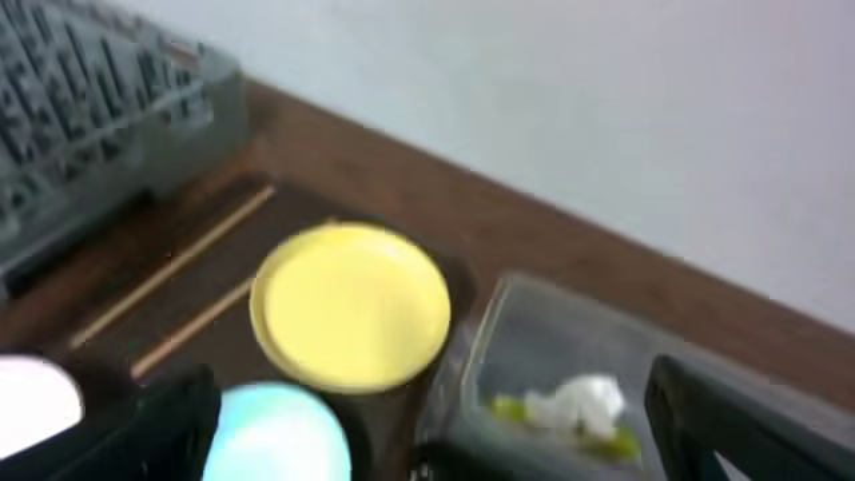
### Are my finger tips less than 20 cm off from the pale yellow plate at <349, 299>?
no

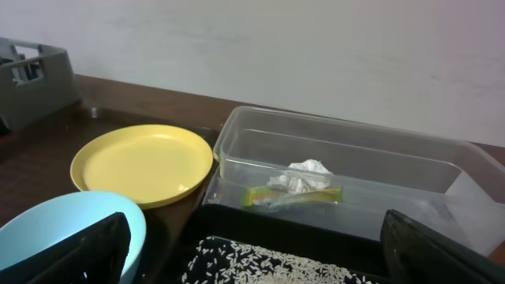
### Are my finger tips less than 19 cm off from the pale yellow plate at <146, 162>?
no

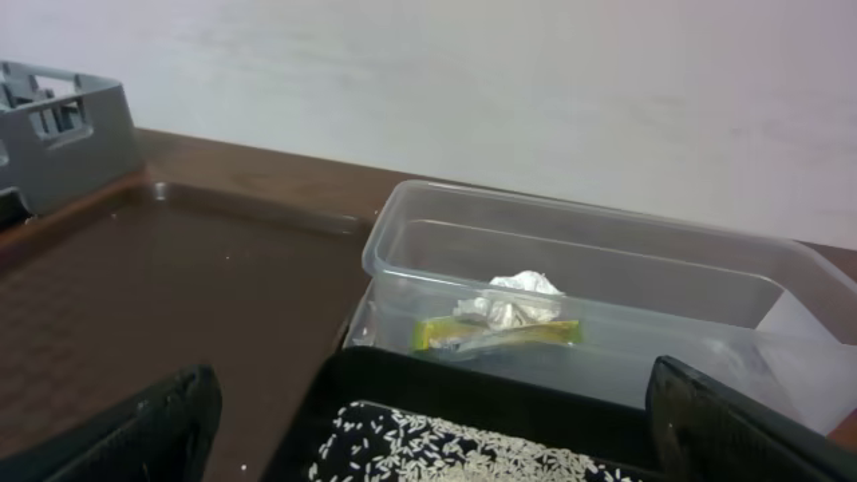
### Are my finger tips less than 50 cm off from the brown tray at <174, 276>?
yes

